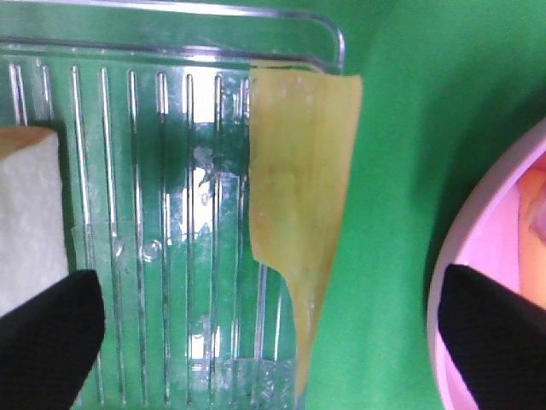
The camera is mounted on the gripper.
- Side offset from my fingertips to the green cloth @ (392, 171)? No need to be exact. Write numbers in words.
- five centimetres right
- Side offset from my fingertips to the bread slice @ (30, 213)? No need to be exact. Write numbers in words.
- nine centimetres left
- How far must the end effector move forward until its tips are level with the bread slice @ (30, 213)? No need to be exact. Write numbers in words.
- four centimetres
- how far in front of the tool tip is the green cloth @ (392, 171), along the approach
No need to be exact. Write numbers in words.
- seven centimetres
- Camera frame question: should the TCP go up or down to point at the green cloth @ (392, 171)?
- up
